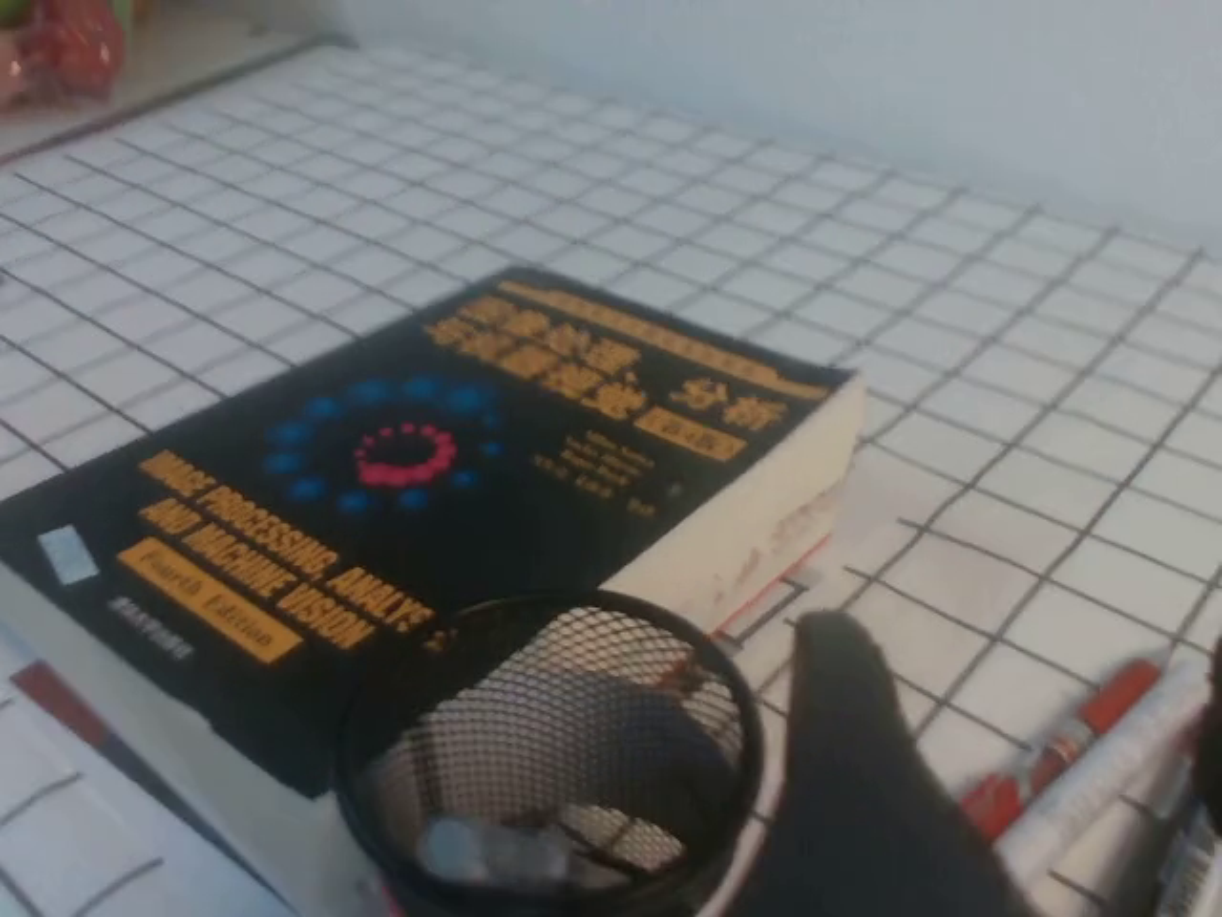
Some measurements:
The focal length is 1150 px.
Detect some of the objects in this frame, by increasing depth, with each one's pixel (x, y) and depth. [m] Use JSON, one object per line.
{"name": "black mesh pen holder", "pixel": [594, 753], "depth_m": 0.300}
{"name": "white marker", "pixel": [1056, 818], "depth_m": 0.331}
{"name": "red marker", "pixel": [997, 801], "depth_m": 0.339}
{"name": "thick black book", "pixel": [281, 545], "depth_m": 0.368}

